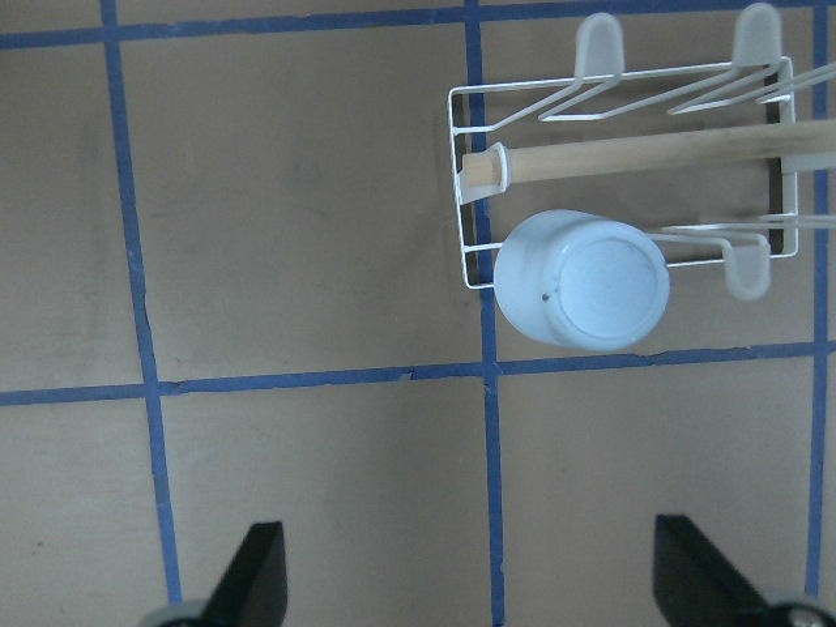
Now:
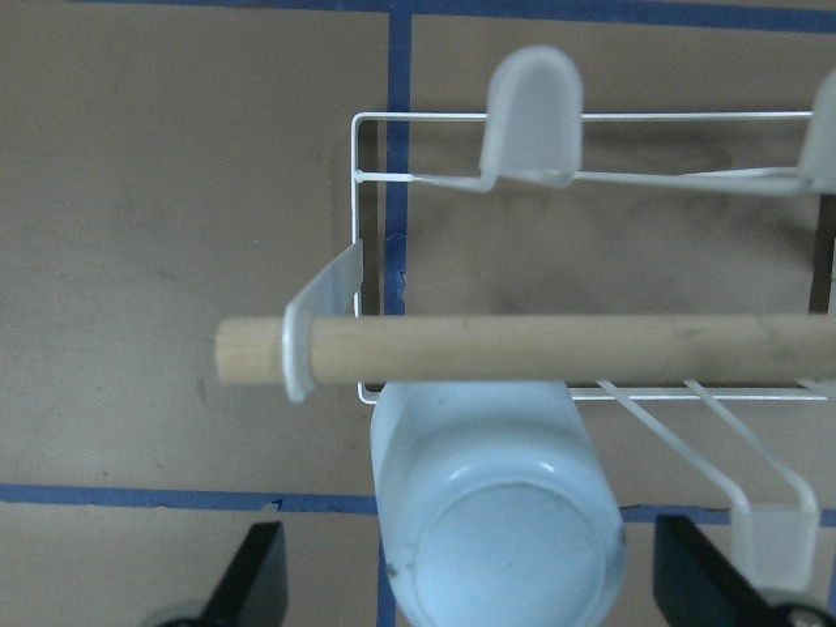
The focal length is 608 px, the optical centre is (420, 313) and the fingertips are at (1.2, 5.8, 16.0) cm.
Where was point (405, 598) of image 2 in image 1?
[555, 310]
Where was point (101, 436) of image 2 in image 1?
[281, 335]
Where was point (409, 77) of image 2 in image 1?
[481, 64]
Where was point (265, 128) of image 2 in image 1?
[387, 106]
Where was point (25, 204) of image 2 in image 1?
[226, 174]
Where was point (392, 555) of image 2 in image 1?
[546, 287]
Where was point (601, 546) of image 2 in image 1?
[656, 271]
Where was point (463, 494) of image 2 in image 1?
[581, 248]
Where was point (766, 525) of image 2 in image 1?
[742, 254]
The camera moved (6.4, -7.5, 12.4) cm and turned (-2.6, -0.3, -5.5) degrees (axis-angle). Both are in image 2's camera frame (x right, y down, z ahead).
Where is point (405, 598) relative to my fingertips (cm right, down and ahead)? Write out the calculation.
Match in image 1: (555, 310)
Lens distortion: small
Without the rotation = (555, 310) rotated by (2.6, 0.3, 5.5) degrees = (559, 296)
Parallax in y = 296 - 598 = -302 px
Pixels from centre = 296 - 313 = -17 px
Depth = (focal length · move down - pixels from centre · move ahead) / parallax = (608 · (-7.5) - (-17) · 12.4) / (-302) = (-4560 - (-210.8)) / (-302) = -4349.2 / (-302) = 14.4 cm
Right of the camera = (x - centre x) · depth / focal length = (405 - 420) · 14.4 / 608 = -0.4 cm
Down from the camera = (y - centre y) · depth / focal length = (598 - 313) · 14.4 / 608 = 6.8 cm
Offset = (right, down, depth) - fingertips = (-0.4, 6.8, 14.4) - (1.2, 5.8, 16.0) = (-1.6, 1.0, -1.6) cm
Between the fingers? yes
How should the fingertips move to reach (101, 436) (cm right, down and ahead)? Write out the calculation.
Match in image 1: (281, 335)
Lens distortion: small
Without the rotation = (281, 335) rotated by (2.6, 0.3, 5.5) degrees = (284, 294)
Parallax in x = 284 - 101 = 183 px
Pixels from centre = 284 - 420 = -136 px
Depth = (focal length · move right - pixels from centre · move ahead) / parallax = (608 · 6.4 - (-136) · 12.4) / 183 = (3891.2 - (-1686.4)) / 183 = 5577.6 / 183 = 30.5 cm
Right of the camera = (x - centre x) · depth / focal length = (101 - 420) · 30.5 / 608 = -16.0 cm
Down from the camera = (y - centre y) · depth / focal length = (436 - 313) · 30.5 / 608 = 6.2 cm
Offset = (right, down, depth) - fingertips = (-16.0, 6.2, 30.5) - (1.2, 5.8, 16.0) = (-17.2, 0.4, 14.5) cm
Between the fingers? no
